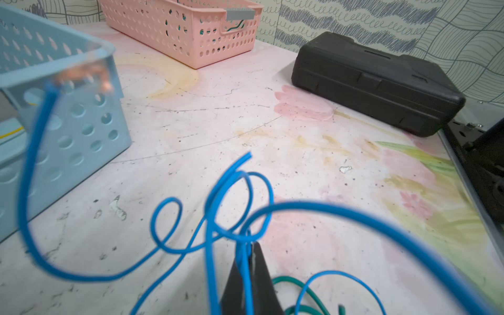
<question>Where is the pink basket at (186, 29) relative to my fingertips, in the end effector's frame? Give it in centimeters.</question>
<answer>9.4 cm to the left, 12.4 cm up and 25.6 cm forward.</answer>
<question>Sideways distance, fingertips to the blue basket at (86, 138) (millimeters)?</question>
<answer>115 mm to the left.</answer>
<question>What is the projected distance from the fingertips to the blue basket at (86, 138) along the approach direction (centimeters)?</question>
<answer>5.5 cm.</answer>
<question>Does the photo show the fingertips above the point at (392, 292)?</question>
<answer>Yes.</answer>
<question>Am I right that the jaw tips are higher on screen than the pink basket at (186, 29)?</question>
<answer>No.</answer>
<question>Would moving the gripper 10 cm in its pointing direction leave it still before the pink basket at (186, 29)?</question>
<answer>Yes.</answer>
